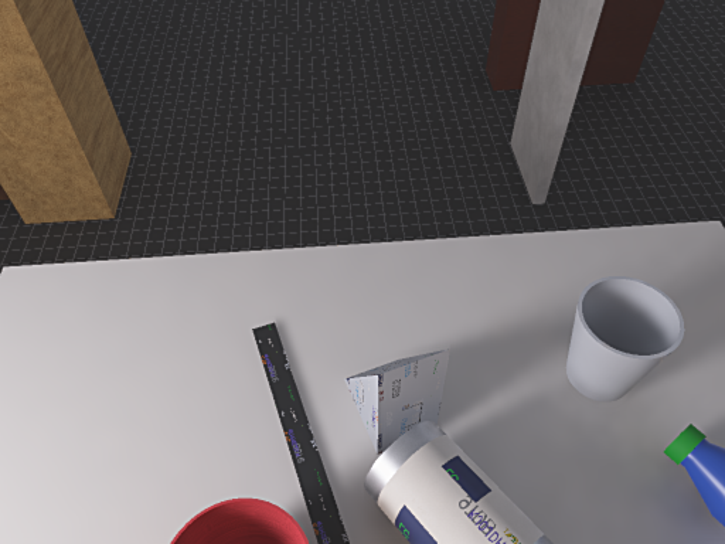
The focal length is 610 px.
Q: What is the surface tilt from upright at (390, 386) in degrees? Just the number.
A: 0
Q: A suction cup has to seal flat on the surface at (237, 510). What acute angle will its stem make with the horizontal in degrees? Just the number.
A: 2
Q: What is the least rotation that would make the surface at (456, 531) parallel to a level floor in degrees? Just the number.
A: 27
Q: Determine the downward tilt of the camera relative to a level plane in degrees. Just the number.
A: 50
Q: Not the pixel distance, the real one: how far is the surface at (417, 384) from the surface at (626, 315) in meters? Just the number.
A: 0.206
